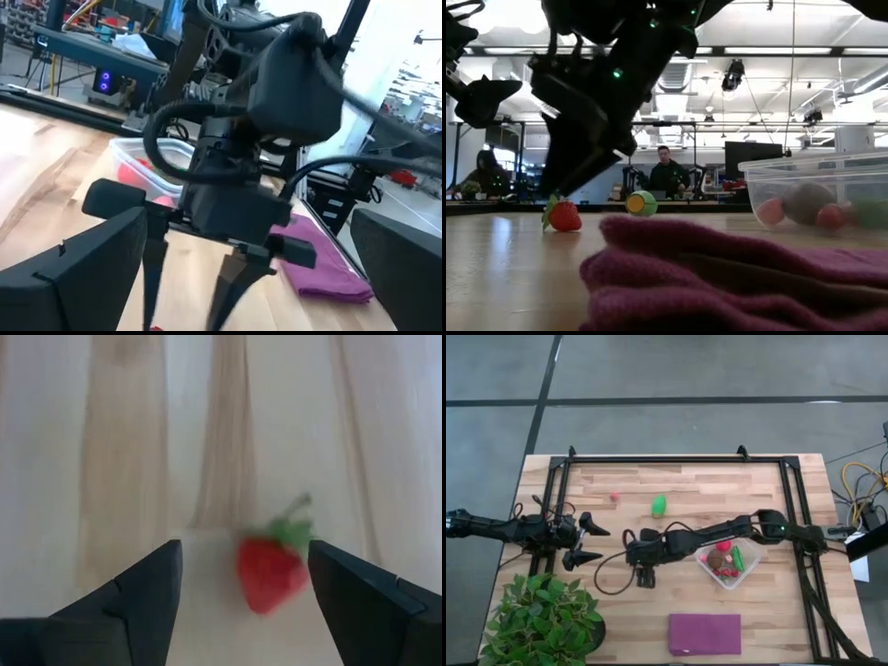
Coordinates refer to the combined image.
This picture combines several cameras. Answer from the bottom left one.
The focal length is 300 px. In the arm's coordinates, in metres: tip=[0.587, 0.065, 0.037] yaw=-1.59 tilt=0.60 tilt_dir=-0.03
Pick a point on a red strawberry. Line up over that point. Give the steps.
Red strawberry: at (268, 573)
Going straight down, the gripper lands at: (249, 559)
Gap right in the image ~ 0.008 m
Gap up in the image ~ -0.007 m
Image right, in the arm's axes = (cos(yaw), sin(yaw)) = (cos(-1.59), sin(-1.59)) = (-0.019, -1.000)
Image up, in the arm's axes = (-sin(yaw), cos(yaw)) = (1.000, -0.019)
Move = gap right * image right + gap up * image up = 0.008 * (-0.019, -1.000) + (-0.007) * (1.000, -0.019) = (-0.007, -0.008) m
New position = tip + move = (0.587, 0.065) + (-0.007, -0.008) = (0.580, 0.057) m
Length of the move = sqrt((-0.007)**2 + (-0.008)**2) = 0.011 m
Lined up before the move (within 0.02 m)? 0.011 < 0.02, so yes
